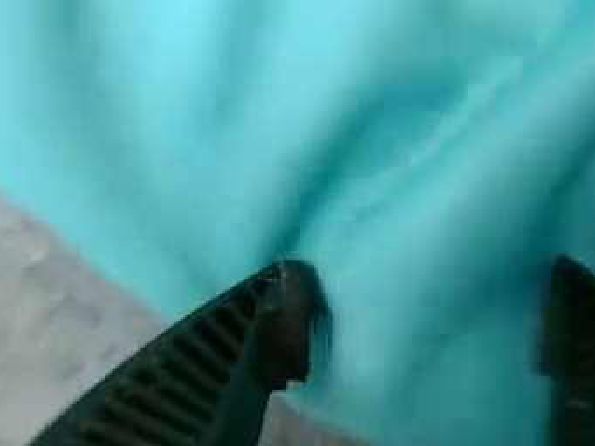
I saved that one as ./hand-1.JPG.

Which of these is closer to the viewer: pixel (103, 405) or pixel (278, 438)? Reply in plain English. Should be pixel (103, 405).
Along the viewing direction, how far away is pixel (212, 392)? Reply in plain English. I'd say 10.3 centimeters.
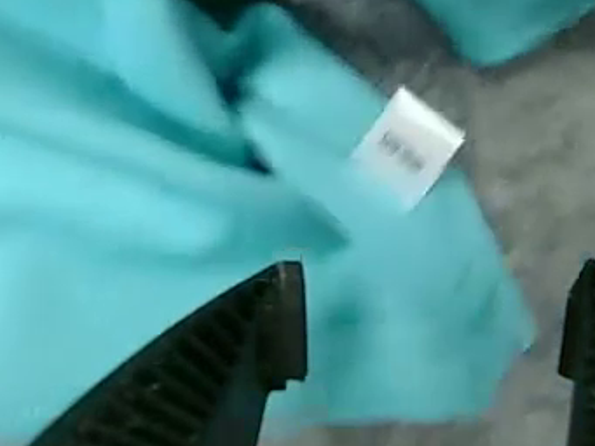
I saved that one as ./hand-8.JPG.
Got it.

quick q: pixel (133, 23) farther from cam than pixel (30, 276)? no
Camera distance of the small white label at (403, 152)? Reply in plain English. 15.1 centimeters from the camera.
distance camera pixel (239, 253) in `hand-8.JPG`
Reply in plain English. It's roughly 16.3 centimeters from the lens.
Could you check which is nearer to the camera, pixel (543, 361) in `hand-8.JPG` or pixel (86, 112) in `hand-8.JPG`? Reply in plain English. Pixel (86, 112) in `hand-8.JPG` is nearer.
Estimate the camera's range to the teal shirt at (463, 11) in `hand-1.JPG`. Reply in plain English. About 11.8 centimeters.
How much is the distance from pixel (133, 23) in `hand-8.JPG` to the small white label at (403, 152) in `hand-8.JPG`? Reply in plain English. Roughly 5.5 centimeters.
